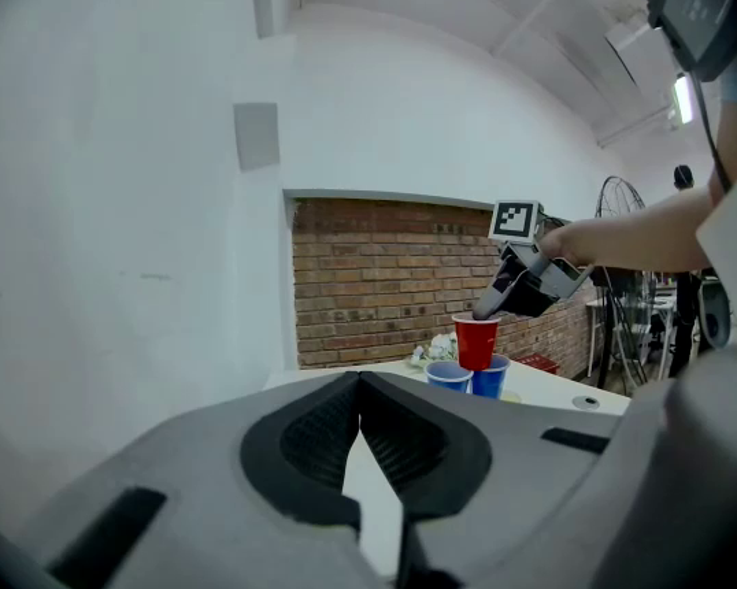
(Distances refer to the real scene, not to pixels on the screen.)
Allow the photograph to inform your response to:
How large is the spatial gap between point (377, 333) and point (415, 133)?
95.2 cm

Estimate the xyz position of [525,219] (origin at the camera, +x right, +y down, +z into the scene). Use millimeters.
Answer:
(221, -99, 240)

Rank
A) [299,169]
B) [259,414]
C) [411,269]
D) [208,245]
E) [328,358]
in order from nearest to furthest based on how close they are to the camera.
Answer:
[259,414]
[208,245]
[299,169]
[328,358]
[411,269]

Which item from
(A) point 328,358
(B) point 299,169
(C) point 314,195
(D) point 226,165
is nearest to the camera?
(D) point 226,165

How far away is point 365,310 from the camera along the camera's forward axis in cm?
92.9

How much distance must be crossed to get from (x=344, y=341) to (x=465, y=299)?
667 millimetres

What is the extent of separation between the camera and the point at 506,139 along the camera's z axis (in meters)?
0.928

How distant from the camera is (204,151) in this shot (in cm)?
34.7

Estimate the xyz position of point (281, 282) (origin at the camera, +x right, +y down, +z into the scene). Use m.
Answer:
(-0.304, -0.037, 0.686)

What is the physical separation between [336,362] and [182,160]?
878 mm

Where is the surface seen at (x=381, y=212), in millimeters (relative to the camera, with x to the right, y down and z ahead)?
(65, -388, 935)

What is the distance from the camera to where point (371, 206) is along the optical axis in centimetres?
92.2

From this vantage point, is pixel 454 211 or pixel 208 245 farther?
pixel 454 211

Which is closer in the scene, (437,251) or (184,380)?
(184,380)

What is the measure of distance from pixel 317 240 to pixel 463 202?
735 mm

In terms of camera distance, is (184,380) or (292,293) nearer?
(184,380)

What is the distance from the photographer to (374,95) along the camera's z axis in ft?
2.357

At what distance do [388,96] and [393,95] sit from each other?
35 mm

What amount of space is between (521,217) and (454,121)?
1.016 metres

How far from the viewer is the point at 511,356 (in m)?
1.175

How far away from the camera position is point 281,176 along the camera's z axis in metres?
0.664

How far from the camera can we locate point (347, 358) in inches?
35.96

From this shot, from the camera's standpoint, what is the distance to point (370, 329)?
93.7 cm
